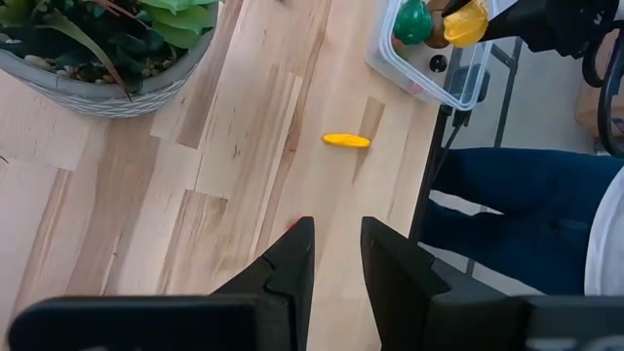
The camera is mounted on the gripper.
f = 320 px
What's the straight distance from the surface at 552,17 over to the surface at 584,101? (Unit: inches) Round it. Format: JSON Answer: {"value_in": 119}
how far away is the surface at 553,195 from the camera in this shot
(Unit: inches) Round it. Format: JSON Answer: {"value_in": 28}
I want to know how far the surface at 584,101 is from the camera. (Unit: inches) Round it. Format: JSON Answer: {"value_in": 99}
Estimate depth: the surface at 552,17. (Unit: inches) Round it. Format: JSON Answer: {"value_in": 11}
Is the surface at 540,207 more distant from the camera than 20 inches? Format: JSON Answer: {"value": true}
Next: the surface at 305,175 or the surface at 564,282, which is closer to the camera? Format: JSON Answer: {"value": "surface at 305,175"}
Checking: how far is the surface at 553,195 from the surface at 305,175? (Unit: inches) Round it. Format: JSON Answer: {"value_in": 25}
